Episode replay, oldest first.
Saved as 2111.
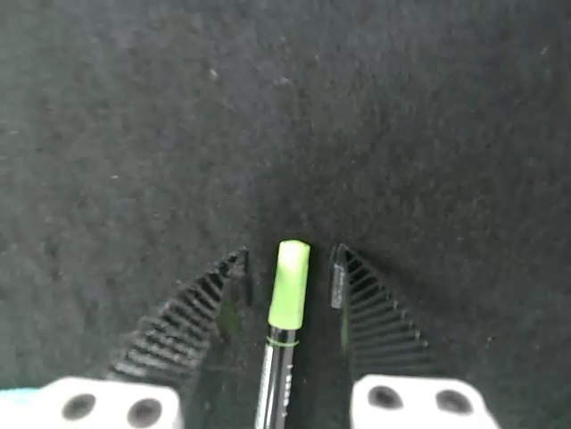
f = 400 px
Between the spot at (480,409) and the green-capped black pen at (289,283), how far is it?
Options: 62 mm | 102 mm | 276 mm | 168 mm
62 mm
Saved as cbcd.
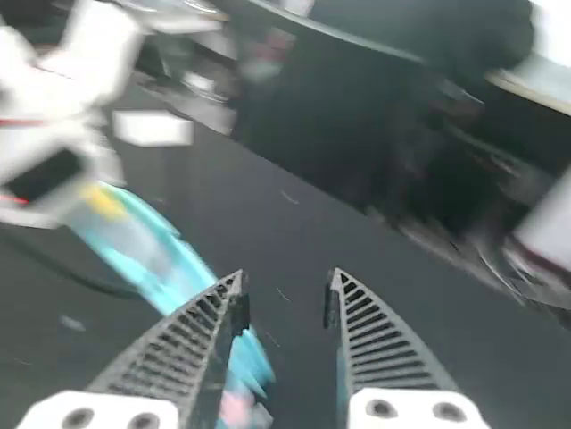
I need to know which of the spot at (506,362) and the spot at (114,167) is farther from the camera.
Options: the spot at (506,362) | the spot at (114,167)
the spot at (114,167)
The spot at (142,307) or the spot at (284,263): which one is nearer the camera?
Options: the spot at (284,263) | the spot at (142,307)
the spot at (142,307)
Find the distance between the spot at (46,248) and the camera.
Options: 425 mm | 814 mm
425 mm
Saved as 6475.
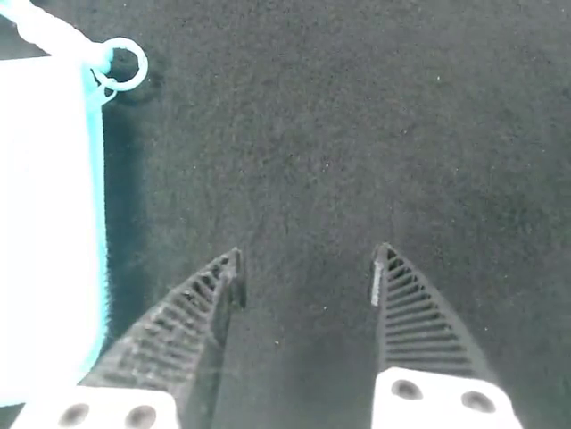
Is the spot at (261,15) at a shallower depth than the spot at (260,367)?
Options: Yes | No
No
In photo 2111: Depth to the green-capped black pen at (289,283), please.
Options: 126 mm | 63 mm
126 mm
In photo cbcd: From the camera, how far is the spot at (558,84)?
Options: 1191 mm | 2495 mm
1191 mm
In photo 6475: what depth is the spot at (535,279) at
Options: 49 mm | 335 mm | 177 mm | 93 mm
177 mm
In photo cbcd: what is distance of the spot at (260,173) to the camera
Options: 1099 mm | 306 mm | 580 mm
580 mm
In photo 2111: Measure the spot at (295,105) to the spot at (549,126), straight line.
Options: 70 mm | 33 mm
70 mm
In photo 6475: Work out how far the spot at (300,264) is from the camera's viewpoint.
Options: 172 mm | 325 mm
172 mm
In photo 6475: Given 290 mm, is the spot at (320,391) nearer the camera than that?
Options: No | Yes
Yes
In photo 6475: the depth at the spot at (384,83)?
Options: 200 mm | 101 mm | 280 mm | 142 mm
200 mm
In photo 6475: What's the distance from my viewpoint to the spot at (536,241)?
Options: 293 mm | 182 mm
182 mm
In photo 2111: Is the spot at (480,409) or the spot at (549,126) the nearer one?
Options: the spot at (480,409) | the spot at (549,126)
the spot at (480,409)
